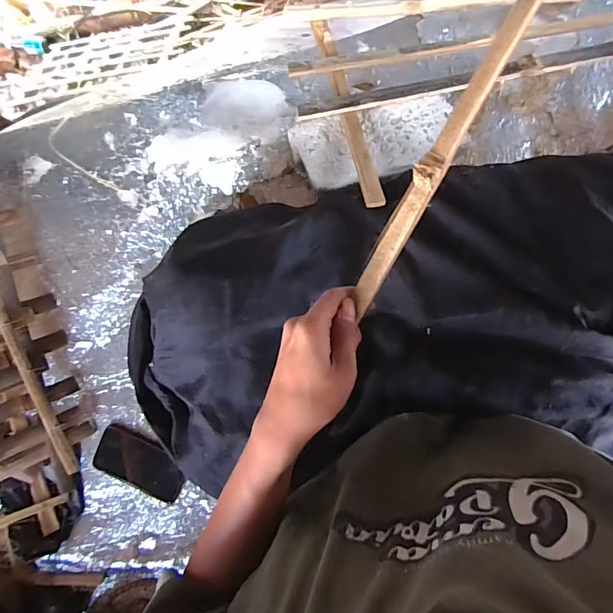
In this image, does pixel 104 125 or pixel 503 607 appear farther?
pixel 104 125

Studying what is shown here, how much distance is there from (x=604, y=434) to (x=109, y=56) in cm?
153.9

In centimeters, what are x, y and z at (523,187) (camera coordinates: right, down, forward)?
(25.2, -13.8, 50.3)

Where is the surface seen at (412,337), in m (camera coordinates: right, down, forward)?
(0.134, 0.039, 0.545)

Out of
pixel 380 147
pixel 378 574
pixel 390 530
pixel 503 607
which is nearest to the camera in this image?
pixel 503 607

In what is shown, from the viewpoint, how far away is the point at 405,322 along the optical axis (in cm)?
55.7

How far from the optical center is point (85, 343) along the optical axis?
2.457ft

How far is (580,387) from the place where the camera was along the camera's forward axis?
0.47 metres

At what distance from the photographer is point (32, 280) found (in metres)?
0.74

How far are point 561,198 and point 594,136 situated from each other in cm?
27.8

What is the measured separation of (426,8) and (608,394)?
602mm

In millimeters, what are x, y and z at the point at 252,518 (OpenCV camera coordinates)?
(-45, 179, 365)

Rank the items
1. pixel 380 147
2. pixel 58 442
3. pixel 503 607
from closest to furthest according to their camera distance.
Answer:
pixel 503 607 < pixel 380 147 < pixel 58 442

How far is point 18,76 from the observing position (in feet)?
4.82

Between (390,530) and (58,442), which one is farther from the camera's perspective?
(58,442)

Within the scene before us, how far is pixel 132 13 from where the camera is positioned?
1350 mm

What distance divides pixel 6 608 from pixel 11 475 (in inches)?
8.48

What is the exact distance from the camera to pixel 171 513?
0.72 meters

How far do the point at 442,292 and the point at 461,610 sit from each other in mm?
376

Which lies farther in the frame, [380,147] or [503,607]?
[380,147]

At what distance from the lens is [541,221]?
0.49 metres

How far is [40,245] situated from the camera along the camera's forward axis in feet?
2.44

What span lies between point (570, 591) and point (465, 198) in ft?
1.44
